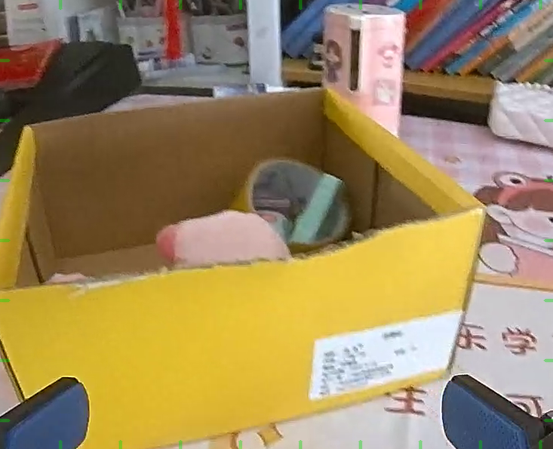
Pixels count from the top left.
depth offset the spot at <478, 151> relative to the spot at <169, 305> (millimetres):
392
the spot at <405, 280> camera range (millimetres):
267
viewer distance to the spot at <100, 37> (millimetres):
974
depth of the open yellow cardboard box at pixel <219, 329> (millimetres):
246
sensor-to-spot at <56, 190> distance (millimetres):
403
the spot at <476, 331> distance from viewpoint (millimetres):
357
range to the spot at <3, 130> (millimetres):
650
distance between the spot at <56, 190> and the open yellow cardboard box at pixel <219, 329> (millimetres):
223
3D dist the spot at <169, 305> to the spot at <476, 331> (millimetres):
222
